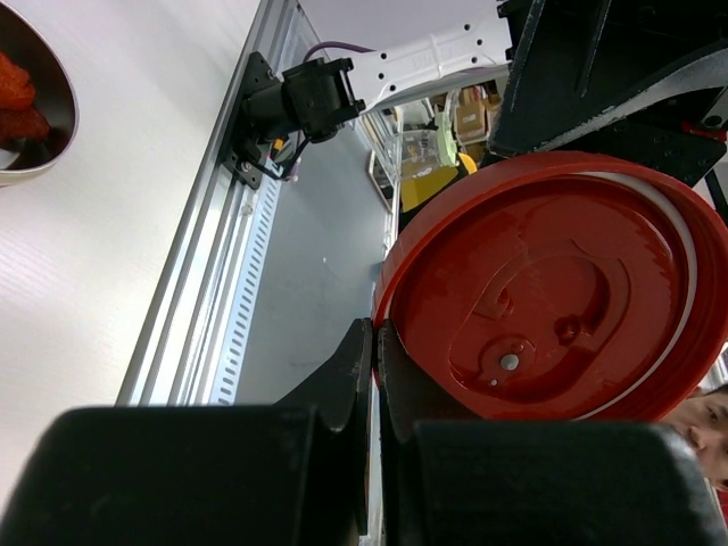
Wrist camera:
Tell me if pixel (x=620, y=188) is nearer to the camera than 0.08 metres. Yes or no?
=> no
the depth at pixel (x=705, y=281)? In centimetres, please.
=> 14.0
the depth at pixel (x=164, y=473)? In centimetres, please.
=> 3.2
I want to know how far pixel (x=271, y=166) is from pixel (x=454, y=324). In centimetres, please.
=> 52.1
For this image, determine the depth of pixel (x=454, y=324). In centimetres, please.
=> 14.7
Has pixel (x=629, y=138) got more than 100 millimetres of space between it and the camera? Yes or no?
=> yes
